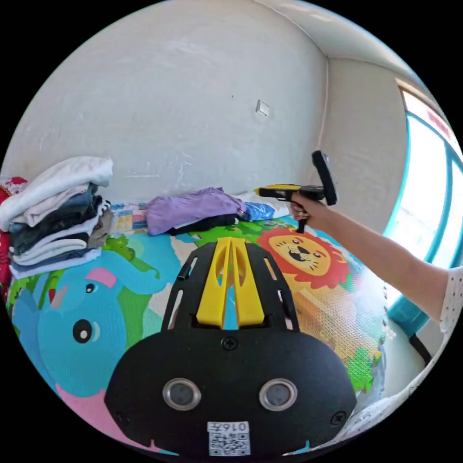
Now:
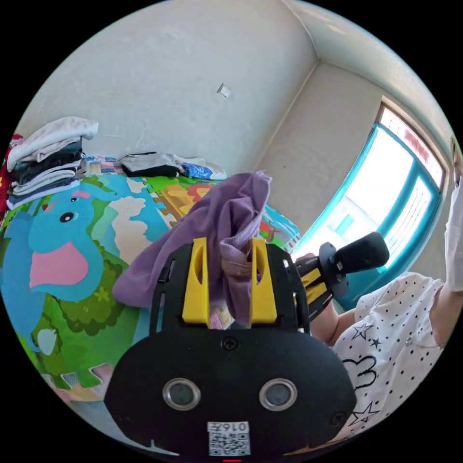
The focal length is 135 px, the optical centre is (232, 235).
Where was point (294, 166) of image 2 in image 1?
[347, 181]
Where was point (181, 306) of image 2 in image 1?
on the gripper
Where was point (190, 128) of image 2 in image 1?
[235, 157]
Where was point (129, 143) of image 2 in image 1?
[165, 184]
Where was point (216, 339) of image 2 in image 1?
on the gripper
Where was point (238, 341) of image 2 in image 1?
on the gripper
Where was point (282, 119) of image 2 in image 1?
[321, 131]
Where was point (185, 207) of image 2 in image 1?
hidden
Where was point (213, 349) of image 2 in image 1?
on the gripper
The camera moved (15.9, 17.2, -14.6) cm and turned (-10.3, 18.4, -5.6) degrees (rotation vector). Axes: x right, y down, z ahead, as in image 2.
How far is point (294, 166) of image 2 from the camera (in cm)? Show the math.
Match in image 1: (347, 181)
Lens distortion: too large to triangulate
Estimated depth: about 150.4 cm
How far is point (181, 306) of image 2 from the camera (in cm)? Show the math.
Match in image 1: it moves with the camera, so can't triangulate
Estimated depth: about 6.5 cm
